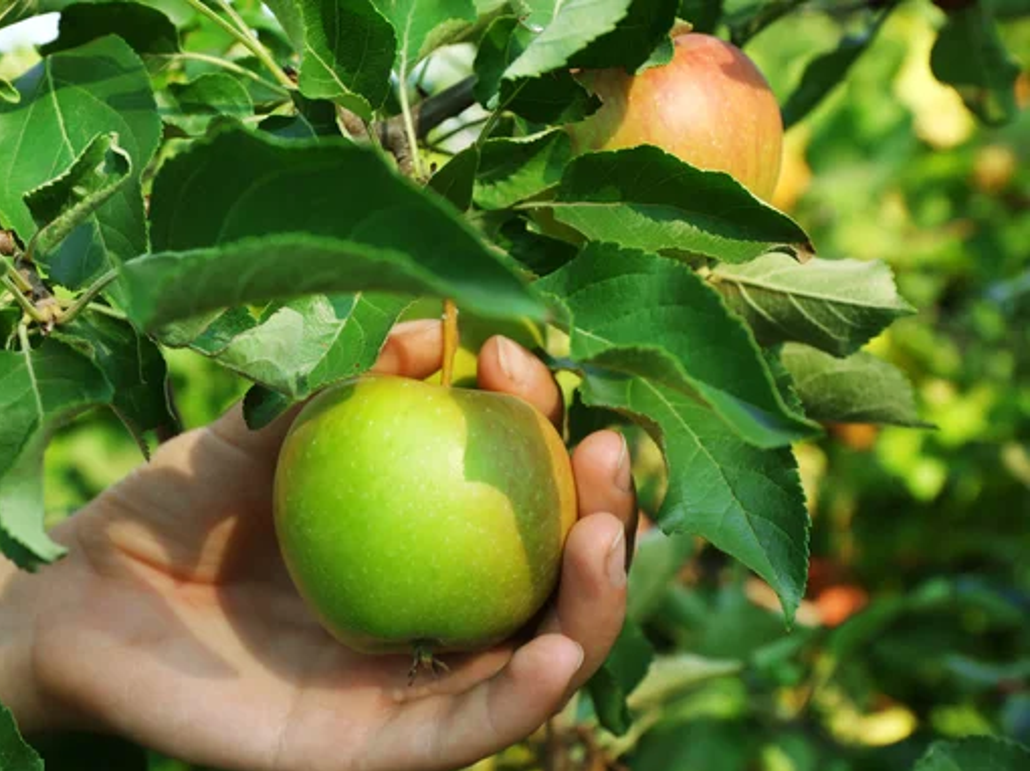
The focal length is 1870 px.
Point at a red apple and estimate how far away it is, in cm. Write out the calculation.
Location: (693, 112)
Edges: (588, 85), (780, 130)
Size in the image = sqrt((780 - 588)**2 + (130 - 85)**2) = 197 px
Physical size ~ 6.3 cm
Depth = focal length * physical size / size in the image = 1870 * 6.3 / 197 = 59.8 cm
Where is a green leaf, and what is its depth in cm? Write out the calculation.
Location: (303, 235)
Edges: (154, 223), (518, 275)
Size in the image = sqrt((518 - 154)**2 + (275 - 223)**2) = 368 px
Physical size ~ 8.6 cm
Depth = focal length * physical size / size in the image = 1870 * 8.6 / 368 = 43.7 cm
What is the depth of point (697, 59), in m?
0.608
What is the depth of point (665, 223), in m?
0.537
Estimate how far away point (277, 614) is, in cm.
70.0
